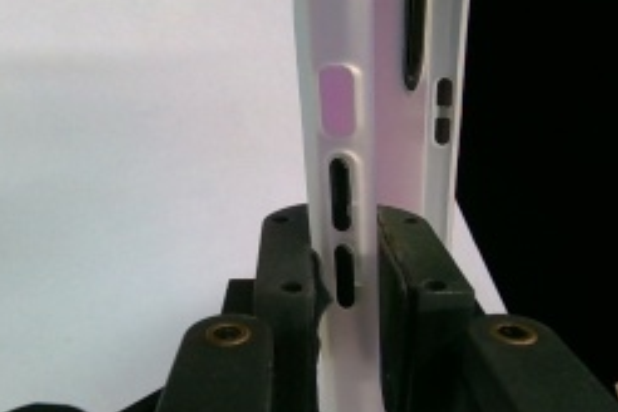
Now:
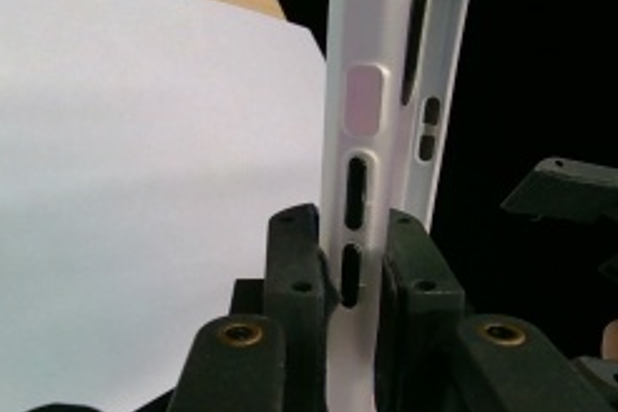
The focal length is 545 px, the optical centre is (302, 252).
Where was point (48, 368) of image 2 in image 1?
[65, 333]
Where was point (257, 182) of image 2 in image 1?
[292, 135]
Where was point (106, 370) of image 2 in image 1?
[127, 336]
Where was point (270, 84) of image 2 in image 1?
hidden
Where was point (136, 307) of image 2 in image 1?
[160, 269]
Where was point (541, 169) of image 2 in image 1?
moved
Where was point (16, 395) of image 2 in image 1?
[30, 362]
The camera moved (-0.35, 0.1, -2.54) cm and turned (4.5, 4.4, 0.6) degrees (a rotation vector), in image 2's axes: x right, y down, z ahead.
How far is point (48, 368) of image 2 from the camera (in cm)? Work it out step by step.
Same point in image 1: (65, 333)
Lens distortion: small
With the camera's turn undone = (65, 333) rotated by (-4.5, -4.4, -0.6) degrees = (10, 384)
Disparity in x = 10 - 48 = -38 px
Pixels from centre = 10 - 302 = -292 px
Depth = (focal length * move right - pixels from centre * move ahead) / disparity = (545 * (-0.35) - (-292) * (-2.54)) / (-38) = (-190.75 - 741.68) / (-38) = -932.43 / (-38) = 24.5 cm
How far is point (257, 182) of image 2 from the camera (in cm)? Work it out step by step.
Same point in image 1: (292, 135)
Lens distortion: small
With the camera's turn undone = (292, 135) rotated by (-4.5, -4.4, -0.6) degrees = (249, 179)
Disparity in x = 249 - 257 = -8 px, too small to triangulate
Depth by eye ≈ 41.4 cm
